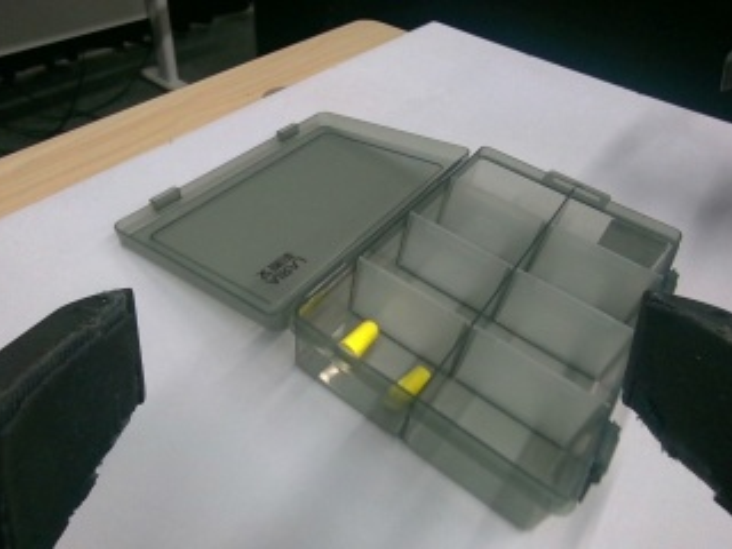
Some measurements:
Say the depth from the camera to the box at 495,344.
about 0.22 m
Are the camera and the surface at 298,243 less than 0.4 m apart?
yes
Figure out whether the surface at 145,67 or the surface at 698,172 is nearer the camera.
the surface at 698,172
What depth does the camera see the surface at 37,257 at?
about 0.28 m
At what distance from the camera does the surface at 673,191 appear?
about 0.41 m
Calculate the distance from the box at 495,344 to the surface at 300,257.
about 0.13 m
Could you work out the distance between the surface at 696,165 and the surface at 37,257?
about 0.51 m
